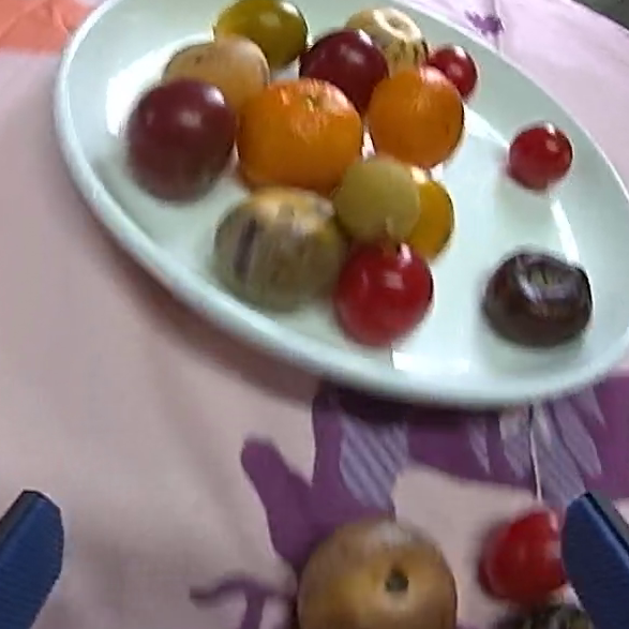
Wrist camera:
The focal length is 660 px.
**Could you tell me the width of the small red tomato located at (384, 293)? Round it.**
0.03 m

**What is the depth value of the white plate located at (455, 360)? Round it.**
0.22 m

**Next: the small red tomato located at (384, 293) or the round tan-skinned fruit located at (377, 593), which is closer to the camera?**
the round tan-skinned fruit

